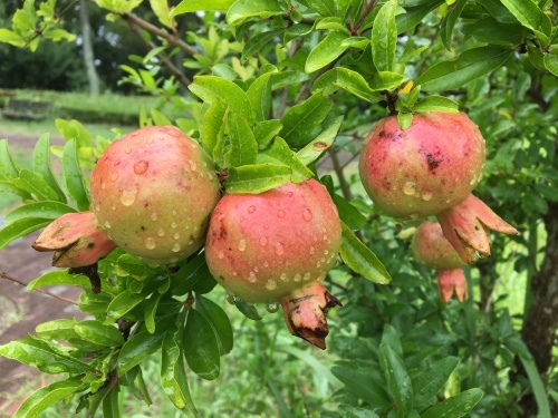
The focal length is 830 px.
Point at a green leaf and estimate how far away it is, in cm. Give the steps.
Pixel: (463, 68)
Opposite edges: (417, 84), (511, 50)
Size in pixels = sqrt((511 - 417)**2 + (84 - 50)**2) = 100 px
Actual size ~ 5.0 cm
Depth = focal length * actual size / size in pixels = 830 * 5.0 / 100 = 41.5 cm
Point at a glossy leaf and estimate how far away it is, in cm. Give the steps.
Pixel: (201, 346)
Opposite edges: (191, 308), (209, 379)
Size in pixels = sqrt((209 - 191)**2 + (379 - 308)**2) = 73 px
Actual size ~ 3.8 cm
Depth = focal length * actual size / size in pixels = 830 * 3.8 / 73 = 43.2 cm
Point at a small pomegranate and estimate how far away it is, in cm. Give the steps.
Pixel: (141, 202)
Opposite edges: (54, 260), (210, 159)
Size in pixels = sqrt((210 - 54)**2 + (260 - 159)**2) = 186 px
Actual size ~ 8.1 cm
Depth = focal length * actual size / size in pixels = 830 * 8.1 / 186 = 36.1 cm
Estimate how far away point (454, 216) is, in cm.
40.3
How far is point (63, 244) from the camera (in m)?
0.371
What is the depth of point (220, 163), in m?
0.382
